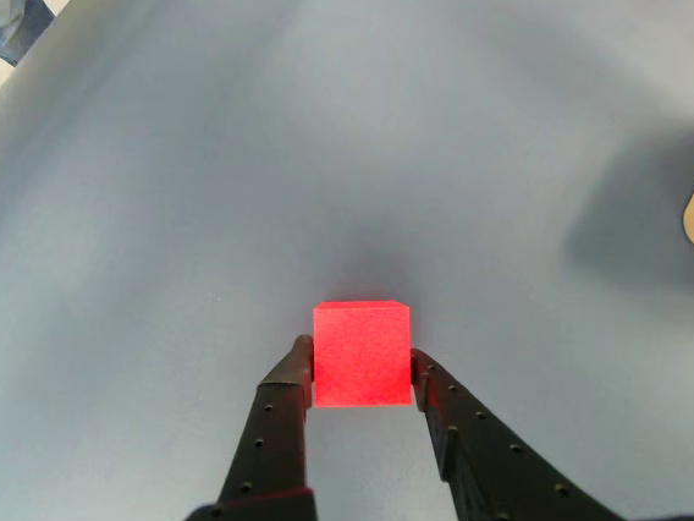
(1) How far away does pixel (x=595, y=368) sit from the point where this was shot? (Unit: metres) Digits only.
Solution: 0.161
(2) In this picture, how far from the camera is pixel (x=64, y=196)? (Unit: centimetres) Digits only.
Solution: 15.9
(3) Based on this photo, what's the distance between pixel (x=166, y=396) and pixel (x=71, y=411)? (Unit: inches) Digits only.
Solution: 1.9
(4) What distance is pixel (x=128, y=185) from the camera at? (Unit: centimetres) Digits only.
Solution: 16.0
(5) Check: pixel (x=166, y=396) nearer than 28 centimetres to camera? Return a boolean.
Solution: True
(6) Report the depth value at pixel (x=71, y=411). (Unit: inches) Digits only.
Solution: 6.0
